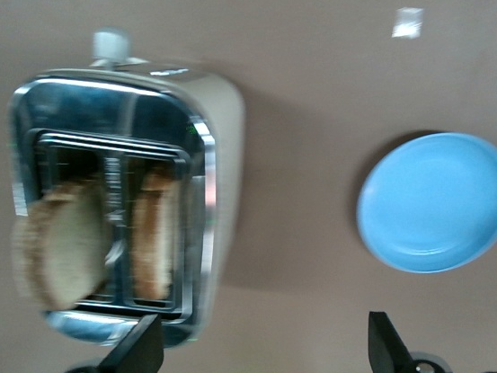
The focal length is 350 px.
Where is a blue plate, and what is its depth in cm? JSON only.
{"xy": [437, 201], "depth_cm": 46.2}
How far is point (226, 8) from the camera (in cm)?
38.2
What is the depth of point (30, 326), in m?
0.542
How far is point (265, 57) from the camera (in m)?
0.401
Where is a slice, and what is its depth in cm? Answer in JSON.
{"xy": [59, 243], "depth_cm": 24.9}
